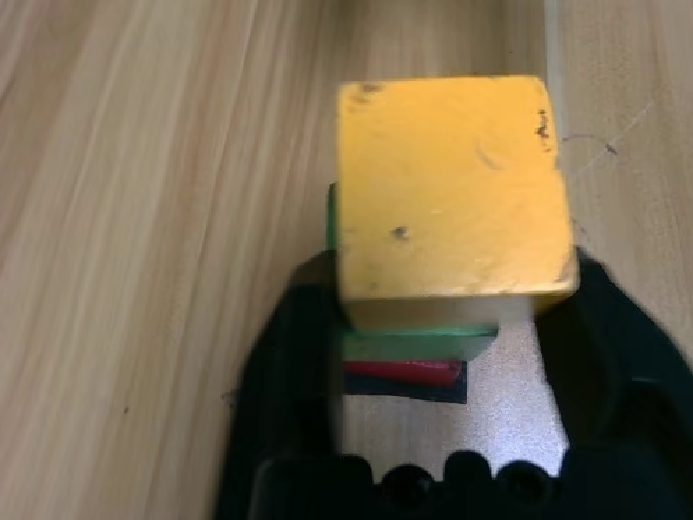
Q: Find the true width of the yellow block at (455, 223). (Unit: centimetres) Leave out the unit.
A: 4.1
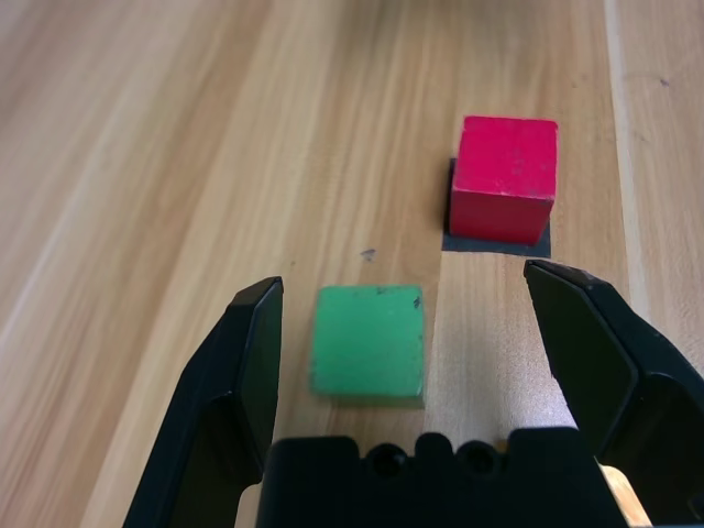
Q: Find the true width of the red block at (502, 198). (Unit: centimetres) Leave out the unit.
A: 3.8
